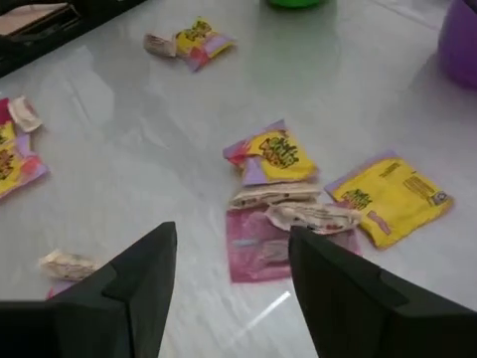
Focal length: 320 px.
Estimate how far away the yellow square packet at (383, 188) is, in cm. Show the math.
True span ~ 7.2 cm
Edge pixels: (363, 165), (418, 227)
Span in the image = sqrt((418 - 363)**2 + (227 - 165)**2) = 83 px
Distance from the camera = focal length * true span / span in the image = 320 * 7.2 / 83 = 27.8 cm
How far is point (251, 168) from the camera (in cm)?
30.5
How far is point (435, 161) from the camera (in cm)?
30.4
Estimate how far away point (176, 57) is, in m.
0.445
